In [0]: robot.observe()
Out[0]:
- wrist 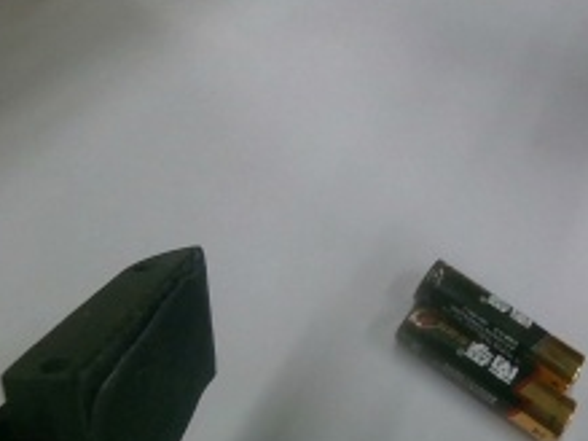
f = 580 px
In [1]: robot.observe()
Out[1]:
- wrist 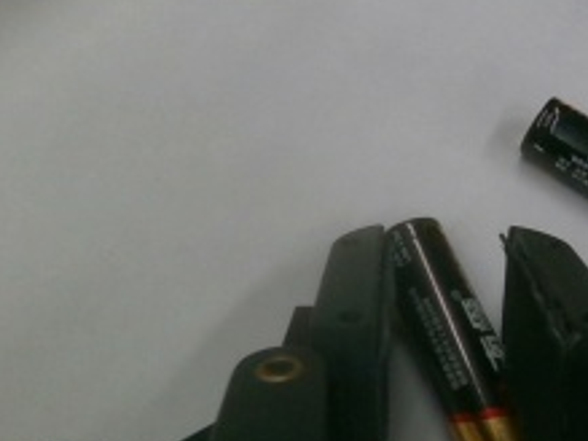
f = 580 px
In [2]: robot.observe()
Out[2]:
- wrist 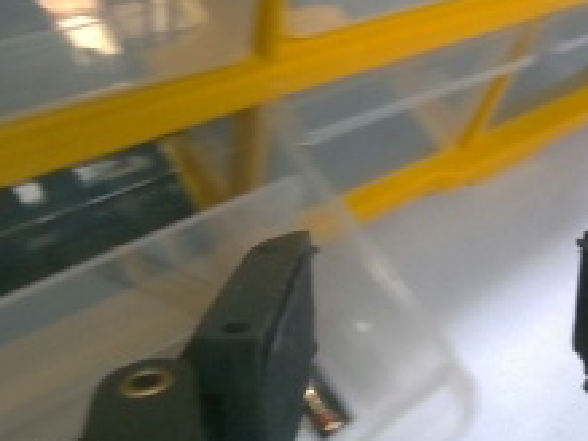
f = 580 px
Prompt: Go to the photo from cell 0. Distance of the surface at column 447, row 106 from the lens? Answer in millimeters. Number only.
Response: 226

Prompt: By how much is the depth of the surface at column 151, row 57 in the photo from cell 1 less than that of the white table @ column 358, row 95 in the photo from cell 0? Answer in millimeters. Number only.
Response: 74

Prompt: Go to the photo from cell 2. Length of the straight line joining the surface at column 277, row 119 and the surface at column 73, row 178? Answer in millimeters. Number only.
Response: 117

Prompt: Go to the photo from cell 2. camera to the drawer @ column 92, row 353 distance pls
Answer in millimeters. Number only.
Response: 208

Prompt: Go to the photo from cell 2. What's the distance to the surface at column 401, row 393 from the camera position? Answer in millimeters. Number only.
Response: 236

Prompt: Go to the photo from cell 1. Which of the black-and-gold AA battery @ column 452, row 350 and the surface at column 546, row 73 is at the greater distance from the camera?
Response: surface at column 546, row 73

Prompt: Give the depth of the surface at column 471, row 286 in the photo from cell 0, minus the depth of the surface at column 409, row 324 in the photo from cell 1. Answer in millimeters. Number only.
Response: 65

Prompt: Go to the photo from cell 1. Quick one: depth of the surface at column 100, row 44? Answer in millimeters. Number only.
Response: 150

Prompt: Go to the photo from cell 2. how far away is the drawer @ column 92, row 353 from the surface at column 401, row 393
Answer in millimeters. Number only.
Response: 118

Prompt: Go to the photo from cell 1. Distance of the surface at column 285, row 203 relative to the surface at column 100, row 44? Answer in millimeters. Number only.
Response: 63

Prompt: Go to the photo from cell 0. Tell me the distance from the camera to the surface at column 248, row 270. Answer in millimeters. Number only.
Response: 170

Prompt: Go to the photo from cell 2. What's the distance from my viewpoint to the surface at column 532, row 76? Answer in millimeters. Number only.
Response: 275

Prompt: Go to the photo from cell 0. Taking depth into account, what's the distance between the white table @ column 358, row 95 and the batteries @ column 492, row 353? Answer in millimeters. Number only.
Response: 115

